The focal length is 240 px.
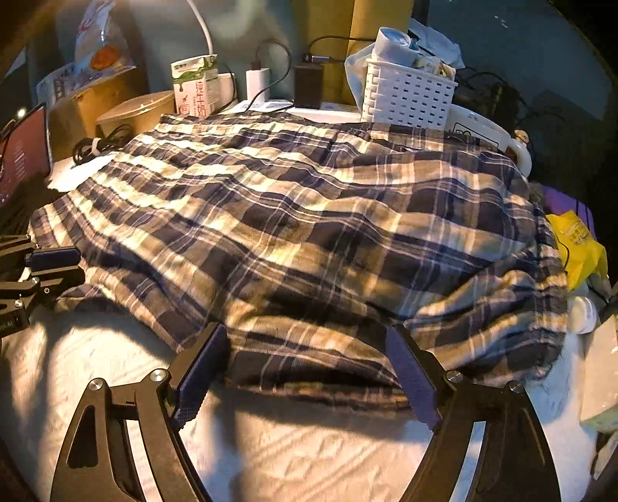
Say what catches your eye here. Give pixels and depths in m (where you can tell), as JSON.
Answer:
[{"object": "white basket", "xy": [410, 97], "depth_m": 0.180}, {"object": "yellow bag", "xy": [579, 243]}]

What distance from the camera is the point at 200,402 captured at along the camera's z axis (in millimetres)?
72

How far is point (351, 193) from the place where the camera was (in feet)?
0.480

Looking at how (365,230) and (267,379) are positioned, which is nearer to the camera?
(267,379)

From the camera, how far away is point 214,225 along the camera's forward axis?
0.135 m

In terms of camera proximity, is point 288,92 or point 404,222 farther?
point 288,92

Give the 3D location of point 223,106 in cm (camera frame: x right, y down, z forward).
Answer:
(-13.4, -25.7, 31.0)

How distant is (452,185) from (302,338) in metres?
0.121

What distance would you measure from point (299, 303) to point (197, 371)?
0.184 ft

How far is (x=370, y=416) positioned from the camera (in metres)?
0.095

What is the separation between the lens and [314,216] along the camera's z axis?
0.137m

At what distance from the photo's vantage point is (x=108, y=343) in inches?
4.09

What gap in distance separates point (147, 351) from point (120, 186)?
185mm

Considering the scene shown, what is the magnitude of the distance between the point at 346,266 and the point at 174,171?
0.181 m

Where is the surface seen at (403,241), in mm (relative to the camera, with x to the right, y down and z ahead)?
(52, -12, 120)

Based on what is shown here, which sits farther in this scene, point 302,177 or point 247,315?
point 302,177

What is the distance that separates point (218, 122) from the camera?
235 mm

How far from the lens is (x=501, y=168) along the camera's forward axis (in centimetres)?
11.5
